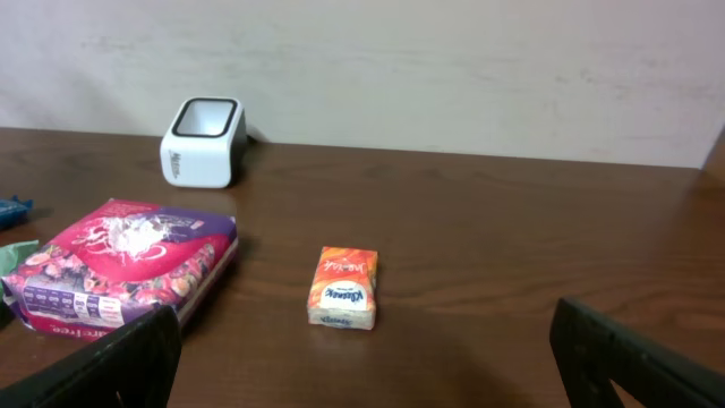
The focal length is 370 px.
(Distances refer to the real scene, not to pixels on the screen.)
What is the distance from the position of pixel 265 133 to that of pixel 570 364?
0.578m

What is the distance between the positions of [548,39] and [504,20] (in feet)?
0.231

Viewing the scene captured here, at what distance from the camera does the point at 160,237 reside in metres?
0.295

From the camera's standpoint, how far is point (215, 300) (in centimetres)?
31.8

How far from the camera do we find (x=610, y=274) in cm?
36.7

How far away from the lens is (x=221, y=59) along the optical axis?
1.789ft

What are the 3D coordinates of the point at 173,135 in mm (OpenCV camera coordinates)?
(-230, -83, 454)

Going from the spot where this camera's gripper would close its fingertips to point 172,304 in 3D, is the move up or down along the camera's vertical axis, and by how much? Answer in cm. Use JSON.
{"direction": "down", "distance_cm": 3.6}

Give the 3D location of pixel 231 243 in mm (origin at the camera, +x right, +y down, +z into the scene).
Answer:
(-113, 36, 326)

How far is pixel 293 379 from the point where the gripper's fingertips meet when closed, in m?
0.193

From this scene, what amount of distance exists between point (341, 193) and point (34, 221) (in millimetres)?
351

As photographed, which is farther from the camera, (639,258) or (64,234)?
(639,258)

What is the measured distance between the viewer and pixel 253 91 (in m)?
0.569

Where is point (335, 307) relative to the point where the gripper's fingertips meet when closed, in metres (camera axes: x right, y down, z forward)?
(-0.018, 0.047, 0.190)

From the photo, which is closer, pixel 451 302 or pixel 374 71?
pixel 451 302

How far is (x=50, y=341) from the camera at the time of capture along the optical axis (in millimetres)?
278

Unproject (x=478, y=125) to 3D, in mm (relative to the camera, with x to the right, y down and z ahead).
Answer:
(190, -123, 585)

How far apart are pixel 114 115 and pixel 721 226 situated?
0.879 metres

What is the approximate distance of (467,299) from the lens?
1.084 ft

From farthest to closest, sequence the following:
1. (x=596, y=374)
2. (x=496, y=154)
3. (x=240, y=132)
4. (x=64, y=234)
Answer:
(x=496, y=154)
(x=240, y=132)
(x=64, y=234)
(x=596, y=374)

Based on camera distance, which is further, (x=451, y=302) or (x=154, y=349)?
(x=451, y=302)

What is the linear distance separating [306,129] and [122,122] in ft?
1.002

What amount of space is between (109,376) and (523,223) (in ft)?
1.462

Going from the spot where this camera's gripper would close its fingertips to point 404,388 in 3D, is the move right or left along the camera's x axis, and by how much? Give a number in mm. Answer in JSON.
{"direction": "right", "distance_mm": 32}

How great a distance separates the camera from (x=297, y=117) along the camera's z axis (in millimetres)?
589

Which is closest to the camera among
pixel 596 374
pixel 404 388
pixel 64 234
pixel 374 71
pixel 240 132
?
pixel 596 374

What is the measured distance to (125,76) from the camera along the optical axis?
0.564 meters
